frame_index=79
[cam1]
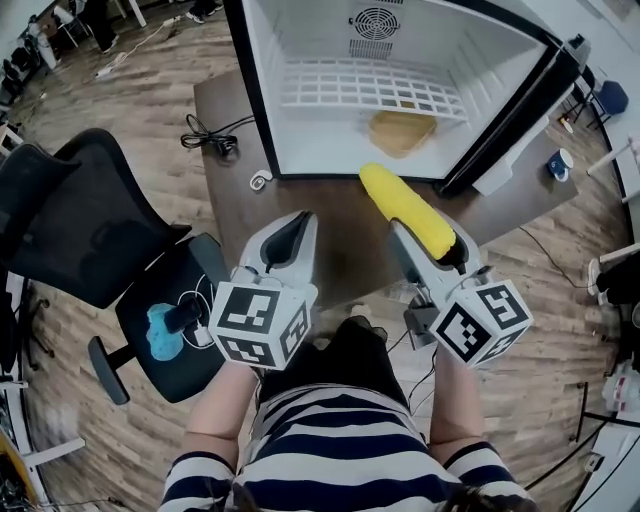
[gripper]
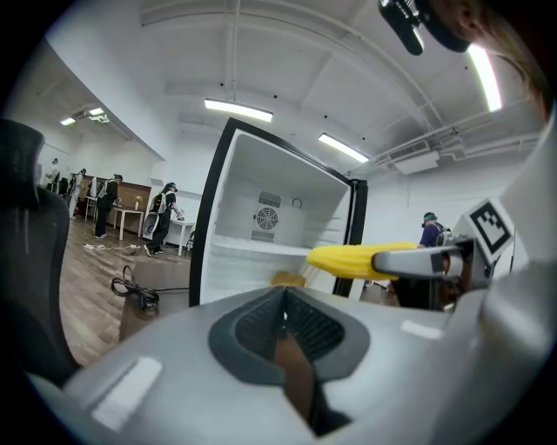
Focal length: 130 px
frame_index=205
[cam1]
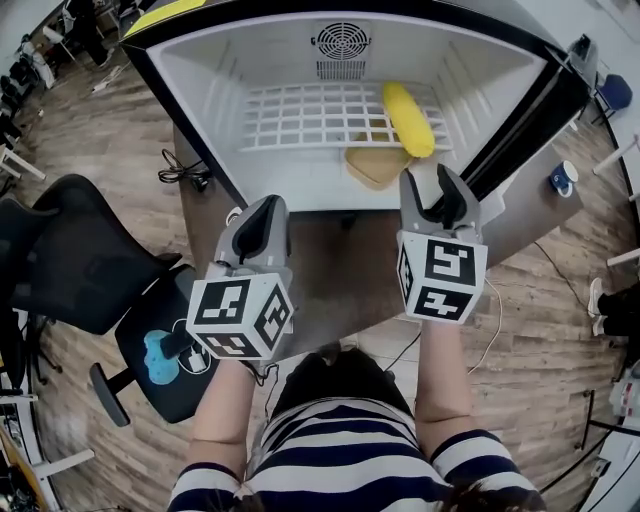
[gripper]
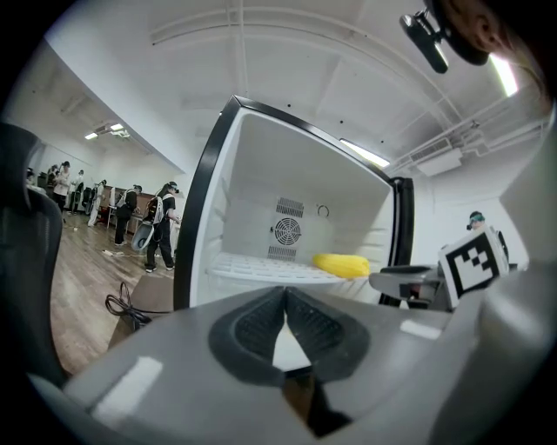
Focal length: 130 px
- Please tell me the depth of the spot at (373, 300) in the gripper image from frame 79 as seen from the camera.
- The depth is 0.554 metres.
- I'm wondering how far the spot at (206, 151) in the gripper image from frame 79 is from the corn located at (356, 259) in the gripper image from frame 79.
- It's about 4.041 metres.
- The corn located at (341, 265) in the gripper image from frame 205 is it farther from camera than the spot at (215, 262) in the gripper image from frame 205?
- Yep.
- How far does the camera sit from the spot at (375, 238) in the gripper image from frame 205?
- Roughly 0.297 metres.
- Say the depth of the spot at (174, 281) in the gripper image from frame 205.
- I'd say 0.125 metres.
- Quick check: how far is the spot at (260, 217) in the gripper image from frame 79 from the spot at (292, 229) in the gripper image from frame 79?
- Around 0.151 metres, point to point.
